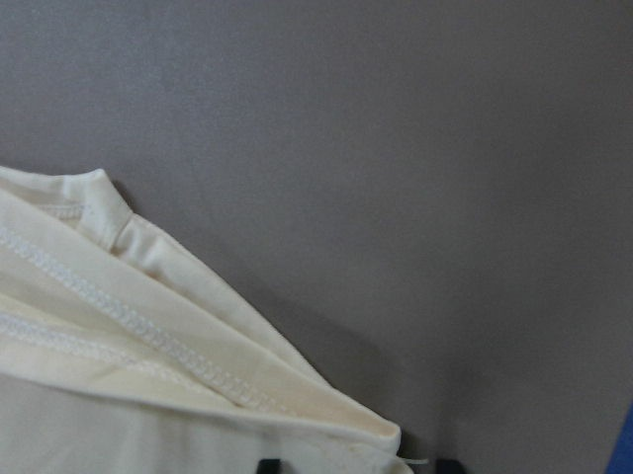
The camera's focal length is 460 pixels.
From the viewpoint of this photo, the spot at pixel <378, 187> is 15.9 centimeters away.
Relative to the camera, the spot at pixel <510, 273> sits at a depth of 15.2 centimeters.
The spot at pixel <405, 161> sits 15.9 centimeters from the camera.
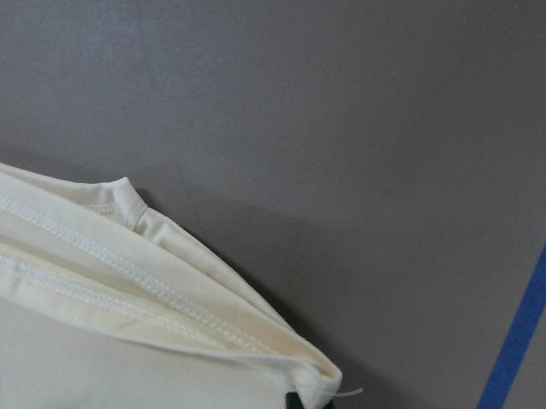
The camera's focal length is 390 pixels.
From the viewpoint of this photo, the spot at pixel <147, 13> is 21.0 centimeters away.
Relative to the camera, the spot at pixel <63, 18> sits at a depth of 21.7 centimeters.
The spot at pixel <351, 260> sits 18.9 centimeters from the camera.
